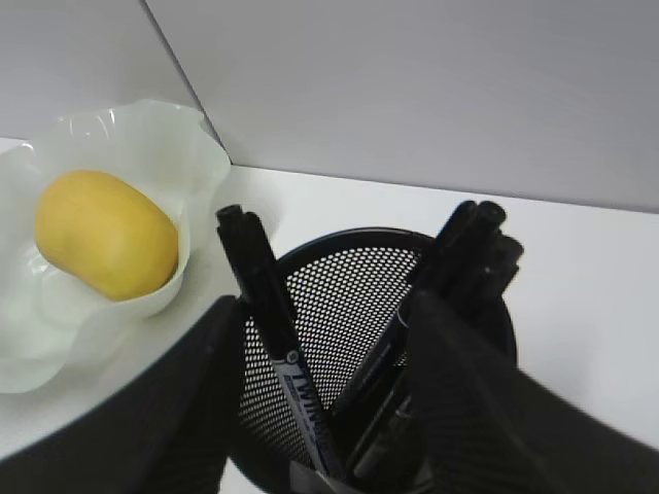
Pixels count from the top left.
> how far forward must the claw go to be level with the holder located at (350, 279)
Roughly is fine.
4 cm
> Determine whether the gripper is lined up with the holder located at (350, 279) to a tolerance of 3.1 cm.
yes
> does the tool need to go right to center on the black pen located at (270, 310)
no
